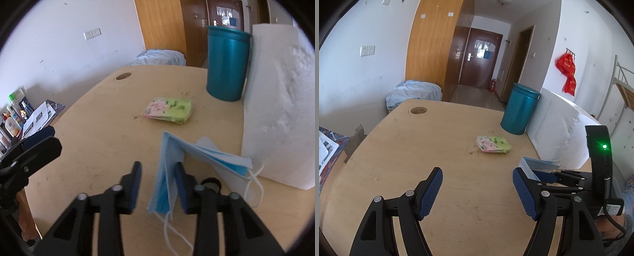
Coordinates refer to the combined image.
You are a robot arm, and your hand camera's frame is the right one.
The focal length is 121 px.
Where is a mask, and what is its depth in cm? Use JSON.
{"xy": [539, 164], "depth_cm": 20.7}
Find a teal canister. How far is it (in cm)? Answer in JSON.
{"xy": [520, 110], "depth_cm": 32.1}
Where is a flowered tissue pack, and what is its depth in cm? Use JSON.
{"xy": [493, 143], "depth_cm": 27.6}
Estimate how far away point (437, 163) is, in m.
0.215
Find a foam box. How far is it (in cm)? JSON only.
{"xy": [559, 133], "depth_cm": 22.3}
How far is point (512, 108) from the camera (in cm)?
33.1
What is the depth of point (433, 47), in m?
1.096
